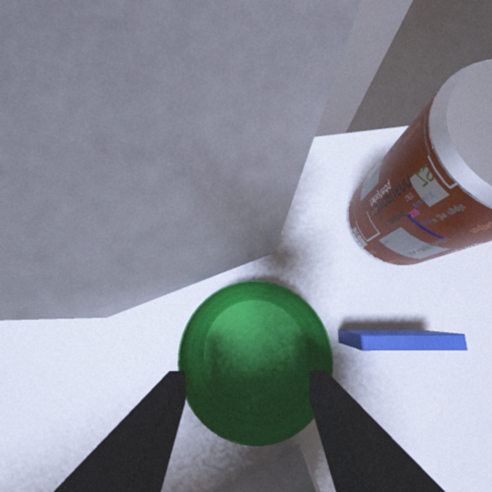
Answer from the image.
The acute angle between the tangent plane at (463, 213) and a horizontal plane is 90°.
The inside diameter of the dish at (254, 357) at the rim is 9 centimetres.
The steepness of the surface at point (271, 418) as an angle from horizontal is 59°.
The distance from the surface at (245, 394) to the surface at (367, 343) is 9 centimetres.
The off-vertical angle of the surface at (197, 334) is 29°.
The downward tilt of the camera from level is 76°.
